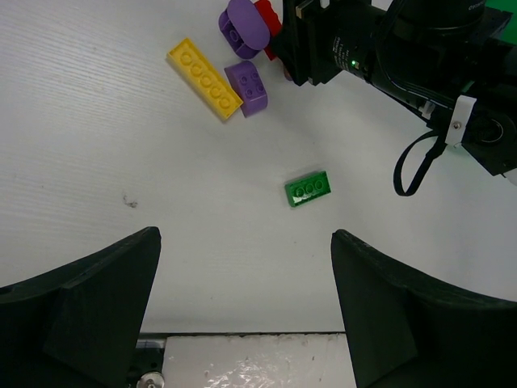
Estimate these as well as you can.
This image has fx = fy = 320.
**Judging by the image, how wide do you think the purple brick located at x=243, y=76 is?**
The purple brick located at x=243, y=76 is roughly 33 millimetres across.

